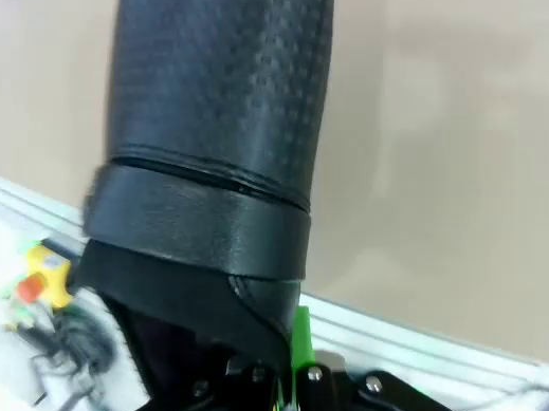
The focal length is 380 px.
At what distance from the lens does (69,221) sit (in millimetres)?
520

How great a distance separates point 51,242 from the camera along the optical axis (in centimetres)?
55.0

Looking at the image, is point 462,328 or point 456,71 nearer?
point 456,71

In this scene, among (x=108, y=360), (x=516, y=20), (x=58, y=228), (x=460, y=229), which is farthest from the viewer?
(x=108, y=360)

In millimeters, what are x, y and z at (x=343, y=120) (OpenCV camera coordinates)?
(42, -52, 227)

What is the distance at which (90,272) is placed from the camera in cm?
8.4

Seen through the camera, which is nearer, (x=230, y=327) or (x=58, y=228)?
(x=230, y=327)

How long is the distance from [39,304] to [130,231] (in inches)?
24.90

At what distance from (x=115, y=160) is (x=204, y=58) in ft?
0.10

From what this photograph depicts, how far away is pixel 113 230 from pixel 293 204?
4.3cm

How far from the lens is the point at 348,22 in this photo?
0.20 meters

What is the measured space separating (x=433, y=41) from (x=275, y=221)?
0.556 feet

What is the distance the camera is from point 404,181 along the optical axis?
9.07 inches

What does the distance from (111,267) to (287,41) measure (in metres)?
0.07

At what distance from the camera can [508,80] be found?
18.8cm

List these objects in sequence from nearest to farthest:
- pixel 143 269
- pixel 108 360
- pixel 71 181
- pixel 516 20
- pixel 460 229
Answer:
pixel 143 269 < pixel 516 20 < pixel 460 229 < pixel 71 181 < pixel 108 360

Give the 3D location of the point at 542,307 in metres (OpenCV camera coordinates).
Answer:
(0.201, 0.075, 0.232)

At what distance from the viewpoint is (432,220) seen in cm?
23.5

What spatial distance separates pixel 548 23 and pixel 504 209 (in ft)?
0.40

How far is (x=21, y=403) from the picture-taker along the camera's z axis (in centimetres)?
69.2

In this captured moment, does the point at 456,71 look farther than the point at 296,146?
Yes

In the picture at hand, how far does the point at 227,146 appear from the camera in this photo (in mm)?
83

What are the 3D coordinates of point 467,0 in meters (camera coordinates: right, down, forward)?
(0.109, -0.118, 0.178)
